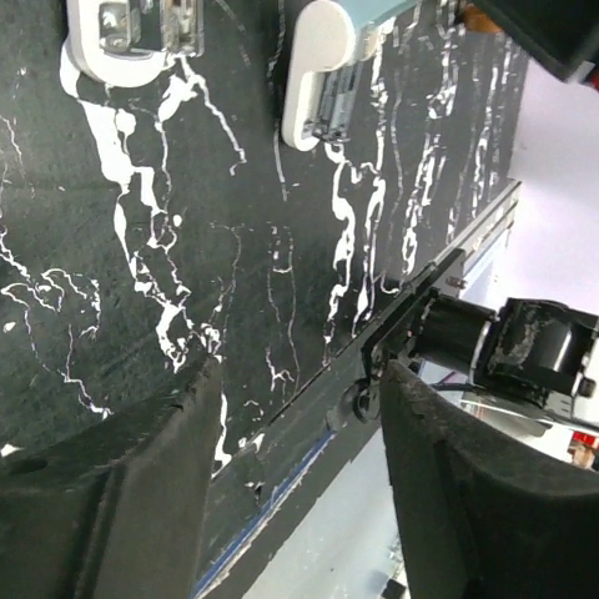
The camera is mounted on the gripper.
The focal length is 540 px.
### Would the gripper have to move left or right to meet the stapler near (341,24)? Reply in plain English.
For the stapler near (341,24), it's right.

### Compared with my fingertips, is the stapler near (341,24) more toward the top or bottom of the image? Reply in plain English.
The stapler near (341,24) is nearer the top of the image than the fingertips.

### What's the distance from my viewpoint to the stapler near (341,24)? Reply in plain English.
Its depth is about 20 cm.

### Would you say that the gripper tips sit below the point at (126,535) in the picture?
No.

